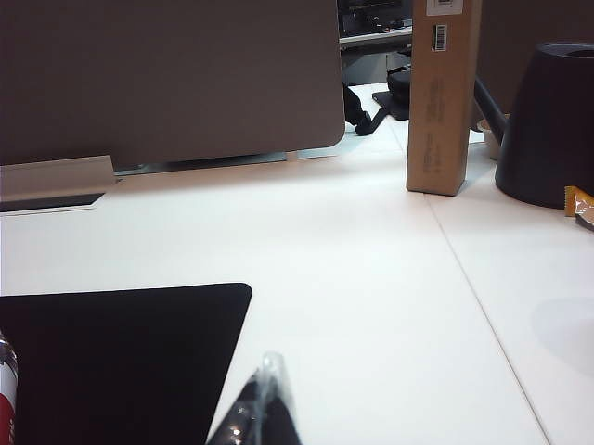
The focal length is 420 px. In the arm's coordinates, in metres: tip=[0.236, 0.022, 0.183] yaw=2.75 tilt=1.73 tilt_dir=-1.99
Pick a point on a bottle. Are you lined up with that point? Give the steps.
Bottle: pixel (6, 388)
Going straight down, the gripper lands: below the picture
Gap right in the picture ~ -0.220 m
Gap up in the picture ~ 0.153 m
Picture right, in the arm's axes = (cos(yaw), sin(yaw)) = (cos(2.75), sin(2.75)) = (-0.924, 0.382)
Picture up, in the arm's axes = (-sin(yaw), cos(yaw)) = (-0.382, -0.924)
Move = gap right * picture right + gap up * picture up = -0.220 * (-0.924, 0.382) + 0.153 * (-0.382, -0.924) = (0.145, -0.225) m
New position = tip + move = (0.236, 0.022) + (0.145, -0.225) = (0.381, -0.203) m
Length of the move = sqrt(0.145**2 + (-0.225)**2) = 0.268 m
Lined up (within 0.02 m)? 0.268 >= 0.02, so no
